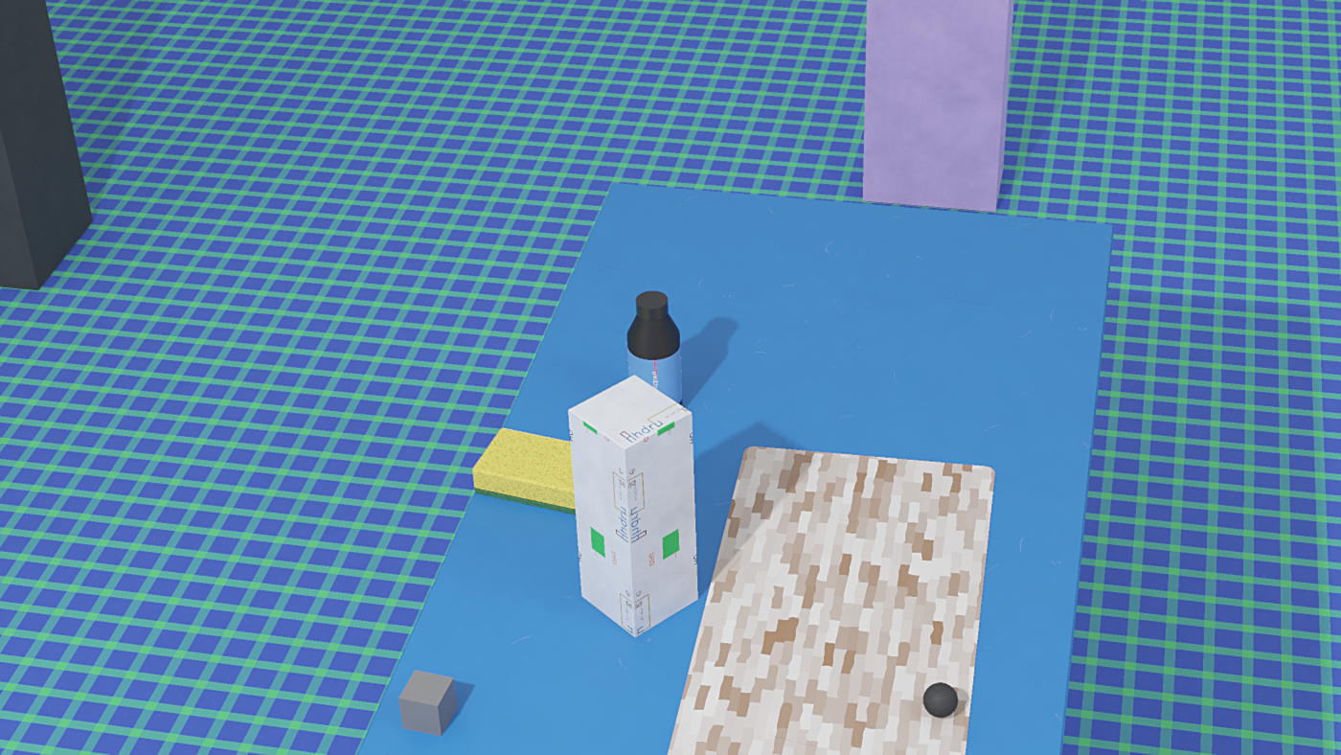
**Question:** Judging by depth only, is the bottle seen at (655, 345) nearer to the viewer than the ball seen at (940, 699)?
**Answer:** No.

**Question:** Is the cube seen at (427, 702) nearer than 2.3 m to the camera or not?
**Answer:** Yes.

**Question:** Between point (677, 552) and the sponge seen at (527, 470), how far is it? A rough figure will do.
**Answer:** 0.2 m.

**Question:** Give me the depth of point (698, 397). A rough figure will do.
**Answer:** 2.1 m.

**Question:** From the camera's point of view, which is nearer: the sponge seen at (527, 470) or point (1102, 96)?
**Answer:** The sponge seen at (527, 470).

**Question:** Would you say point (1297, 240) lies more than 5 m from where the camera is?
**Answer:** No.

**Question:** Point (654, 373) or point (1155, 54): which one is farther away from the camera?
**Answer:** Point (1155, 54).

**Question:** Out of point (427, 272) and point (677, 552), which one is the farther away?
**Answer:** Point (427, 272).

